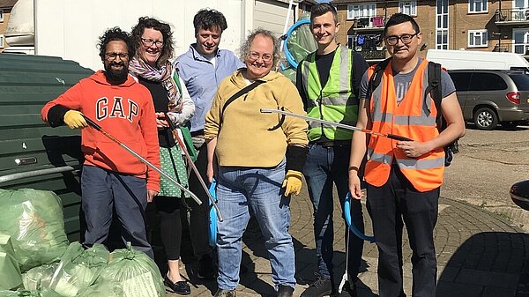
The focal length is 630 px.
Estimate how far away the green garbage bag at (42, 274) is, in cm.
343.8
